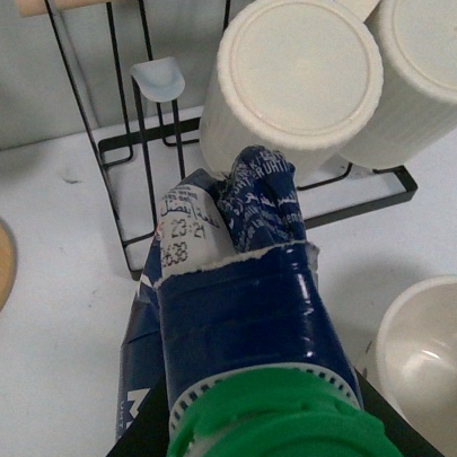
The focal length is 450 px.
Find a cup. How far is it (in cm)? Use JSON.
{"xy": [455, 36], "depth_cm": 20.8}
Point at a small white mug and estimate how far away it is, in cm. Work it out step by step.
Pixel: (297, 78)
Endpoints: (214, 70), (381, 84)
Size in the image = √((381 − 214)² + (84 − 70)²) = 168 px
Actual size ≈ 7.4 cm
Depth = focal length × actual size ÷ size in the image = 450 × 7.4 ÷ 168 = 19.8 cm
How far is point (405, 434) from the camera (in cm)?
6.5
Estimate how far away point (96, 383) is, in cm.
27.5
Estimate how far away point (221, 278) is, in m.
0.06
